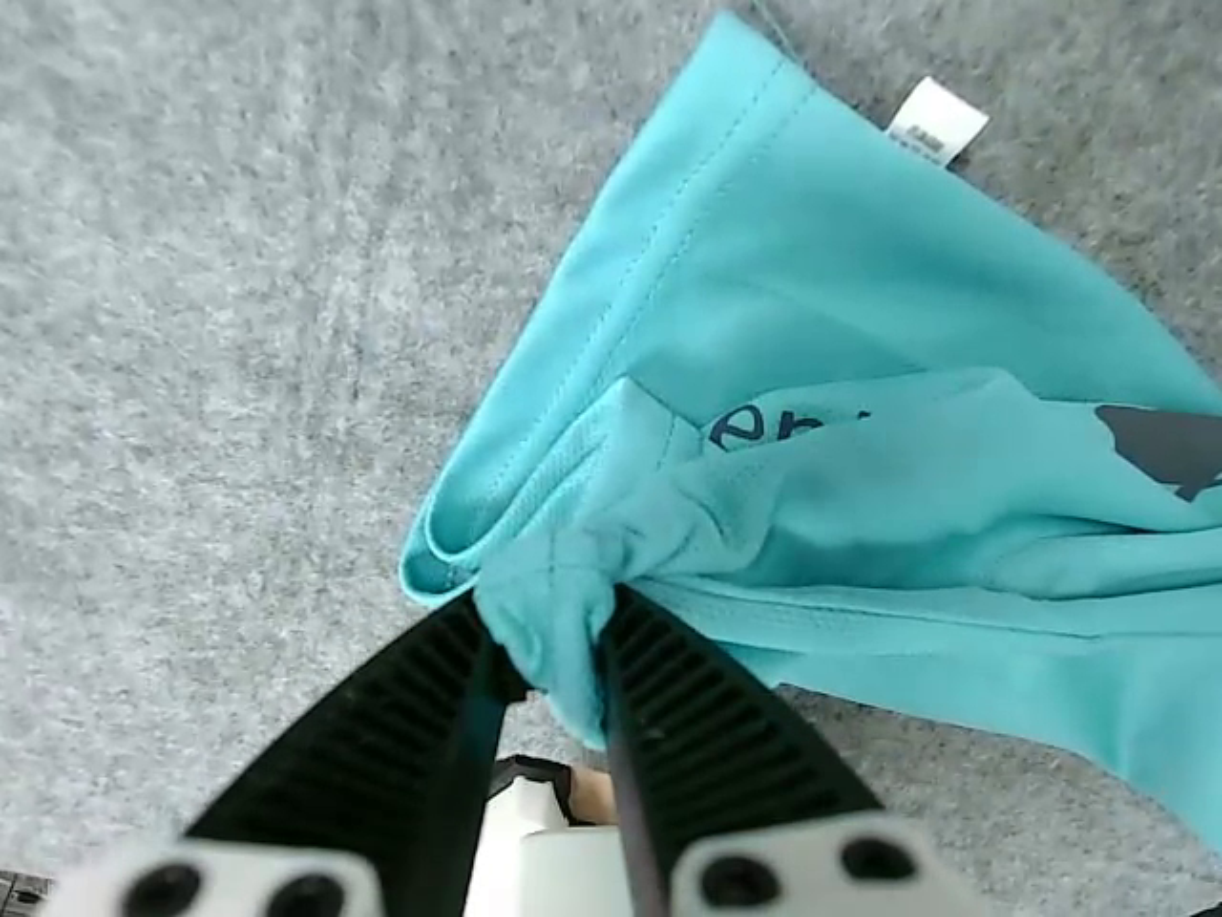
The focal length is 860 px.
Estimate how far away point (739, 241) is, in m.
0.159
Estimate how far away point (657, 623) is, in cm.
11.1
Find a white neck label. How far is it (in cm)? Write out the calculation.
Pixel: (930, 125)
Edges: (903, 102), (966, 145)
Span in the image = √((966 − 903)² + (145 − 102)²) = 76 px
Physical span ≈ 1.3 cm
Depth = focal length × physical span / span in the image = 860 × 1.3 / 76 = 14.7 cm
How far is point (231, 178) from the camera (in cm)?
16.2
